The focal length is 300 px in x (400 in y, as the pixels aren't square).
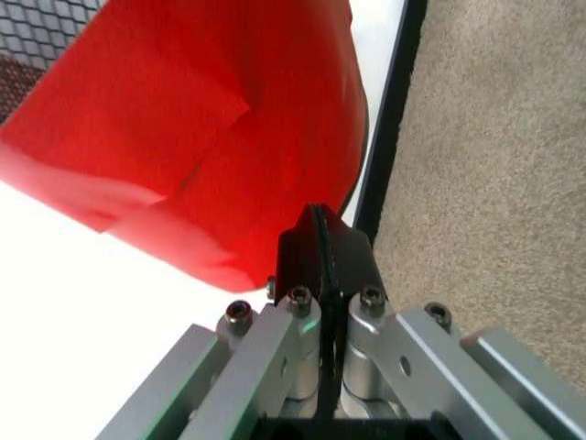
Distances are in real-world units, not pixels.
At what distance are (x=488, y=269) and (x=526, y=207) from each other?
0.062 meters

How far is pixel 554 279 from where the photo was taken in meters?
0.278

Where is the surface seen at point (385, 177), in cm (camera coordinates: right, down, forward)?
(16.4, -6.1, 51.6)

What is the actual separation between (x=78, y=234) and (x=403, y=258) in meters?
0.434

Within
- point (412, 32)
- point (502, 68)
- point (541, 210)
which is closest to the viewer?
point (541, 210)

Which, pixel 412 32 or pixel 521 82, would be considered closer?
pixel 521 82

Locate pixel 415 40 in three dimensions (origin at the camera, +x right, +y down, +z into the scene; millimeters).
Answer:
(231, -255, 546)

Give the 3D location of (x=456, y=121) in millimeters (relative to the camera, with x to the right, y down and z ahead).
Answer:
(239, -111, 425)

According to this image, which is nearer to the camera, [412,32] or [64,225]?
[64,225]

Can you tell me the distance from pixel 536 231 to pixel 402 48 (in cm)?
34.3

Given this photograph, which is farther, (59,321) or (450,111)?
(450,111)

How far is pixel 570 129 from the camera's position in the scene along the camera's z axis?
0.977 feet

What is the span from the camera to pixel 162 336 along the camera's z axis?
1.269ft

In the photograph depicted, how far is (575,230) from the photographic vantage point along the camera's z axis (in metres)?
0.274

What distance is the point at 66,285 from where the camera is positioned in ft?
1.134

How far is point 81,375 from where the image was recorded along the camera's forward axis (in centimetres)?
35.2

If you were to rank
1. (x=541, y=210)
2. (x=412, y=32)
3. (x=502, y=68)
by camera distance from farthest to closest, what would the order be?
(x=412, y=32)
(x=502, y=68)
(x=541, y=210)

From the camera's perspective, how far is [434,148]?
0.448 metres

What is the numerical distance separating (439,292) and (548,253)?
0.382 ft

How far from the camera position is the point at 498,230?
33.4 cm

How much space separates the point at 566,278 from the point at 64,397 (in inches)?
21.21

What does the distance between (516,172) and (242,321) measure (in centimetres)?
37.1

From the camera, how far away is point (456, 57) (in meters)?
0.458
